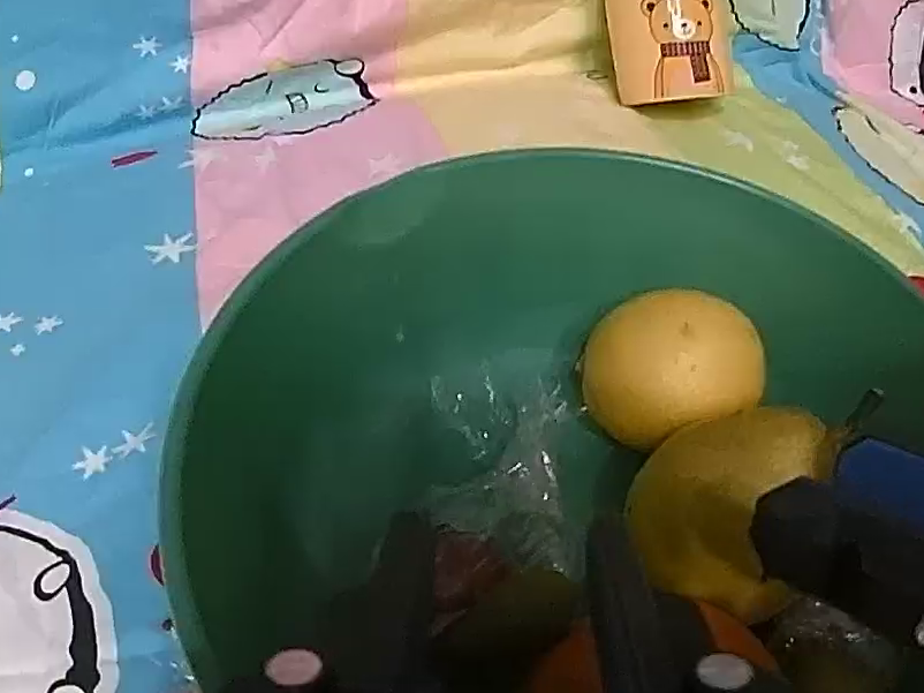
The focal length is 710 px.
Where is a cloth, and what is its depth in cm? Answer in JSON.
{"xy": [57, 63], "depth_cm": 29.6}
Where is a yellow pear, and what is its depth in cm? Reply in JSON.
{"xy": [719, 497], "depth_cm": 15.9}
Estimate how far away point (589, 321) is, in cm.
22.8
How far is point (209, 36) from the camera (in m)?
0.322
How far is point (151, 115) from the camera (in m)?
0.334
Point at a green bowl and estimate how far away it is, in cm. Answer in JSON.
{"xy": [308, 341], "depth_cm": 17.3}
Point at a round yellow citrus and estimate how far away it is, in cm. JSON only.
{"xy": [671, 363], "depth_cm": 19.5}
